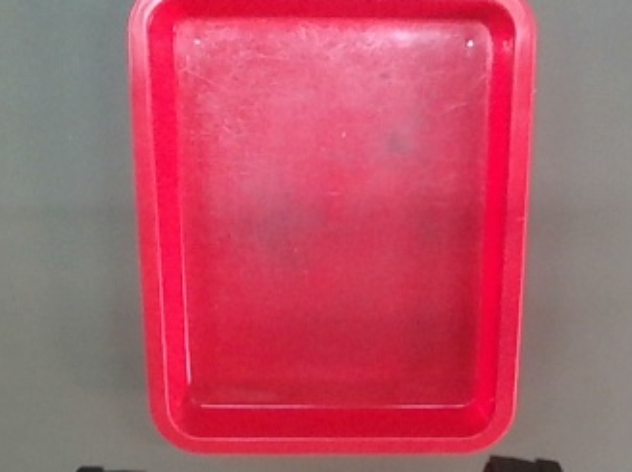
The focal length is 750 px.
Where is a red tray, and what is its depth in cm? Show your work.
Location: (331, 212)
Endpoints: (139, 215), (527, 215)
Apparent span = 527 - 139 = 388 px
Real span ≈ 26.2 cm
Distance = focal length * real span / apparent span = 750 * 26.2 / 388 = 50.6 cm
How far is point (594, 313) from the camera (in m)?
0.554
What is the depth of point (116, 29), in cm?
50.5
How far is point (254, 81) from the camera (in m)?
0.512
